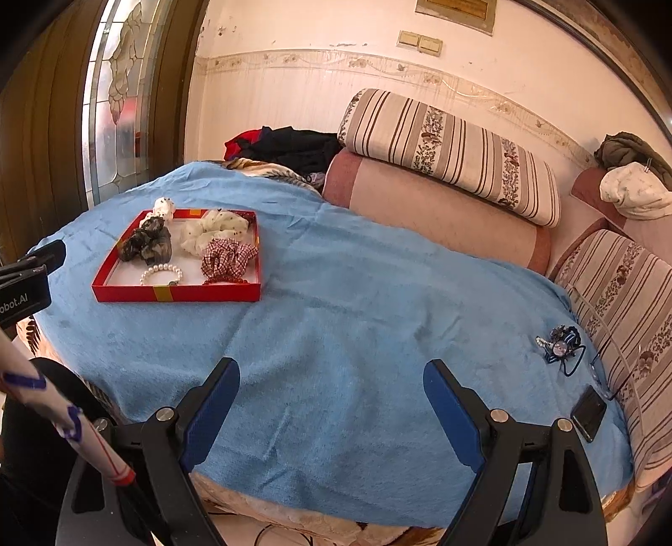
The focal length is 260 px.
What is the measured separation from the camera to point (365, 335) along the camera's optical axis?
34.9 cm

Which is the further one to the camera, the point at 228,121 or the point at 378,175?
the point at 228,121

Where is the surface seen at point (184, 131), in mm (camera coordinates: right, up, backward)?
(-757, 815, -981)

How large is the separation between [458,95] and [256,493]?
3.911 feet

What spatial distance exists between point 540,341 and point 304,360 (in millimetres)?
495

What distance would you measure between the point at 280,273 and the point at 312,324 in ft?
0.40

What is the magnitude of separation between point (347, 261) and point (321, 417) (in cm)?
31.1

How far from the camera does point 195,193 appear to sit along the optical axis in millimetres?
625

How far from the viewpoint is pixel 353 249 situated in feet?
1.76

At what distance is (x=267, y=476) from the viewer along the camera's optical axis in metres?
0.18

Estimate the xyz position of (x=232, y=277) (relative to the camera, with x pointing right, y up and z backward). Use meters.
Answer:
(-0.151, 0.019, -0.370)

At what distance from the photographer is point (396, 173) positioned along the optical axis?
69.8 centimetres

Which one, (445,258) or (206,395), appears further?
(445,258)

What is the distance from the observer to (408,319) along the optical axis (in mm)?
395

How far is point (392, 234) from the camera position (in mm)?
657

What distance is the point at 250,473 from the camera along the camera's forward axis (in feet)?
0.58

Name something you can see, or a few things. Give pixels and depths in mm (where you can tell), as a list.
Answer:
- red tray (177, 293): 303 mm
- black phone (588, 412)
- pearl bracelet (162, 273)
- pink bolster (429, 210): 704 mm

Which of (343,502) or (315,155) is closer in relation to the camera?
(343,502)
